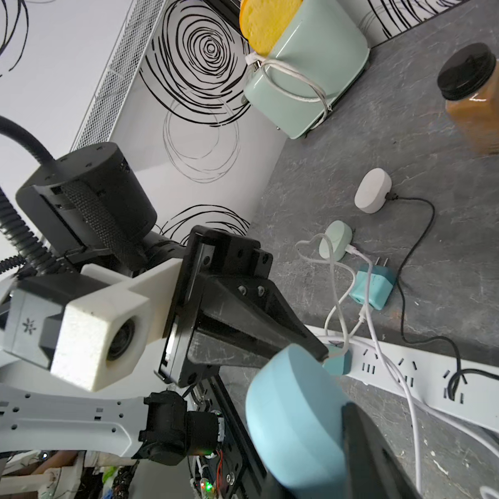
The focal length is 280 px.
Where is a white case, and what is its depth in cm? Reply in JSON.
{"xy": [373, 196], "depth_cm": 42.7}
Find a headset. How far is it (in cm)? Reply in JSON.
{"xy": [295, 423], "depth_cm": 7.2}
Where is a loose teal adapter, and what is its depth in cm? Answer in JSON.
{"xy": [381, 291], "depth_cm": 33.8}
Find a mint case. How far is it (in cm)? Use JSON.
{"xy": [337, 237], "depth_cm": 42.6}
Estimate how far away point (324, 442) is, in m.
0.068
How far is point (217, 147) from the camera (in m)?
0.764
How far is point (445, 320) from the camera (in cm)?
29.6
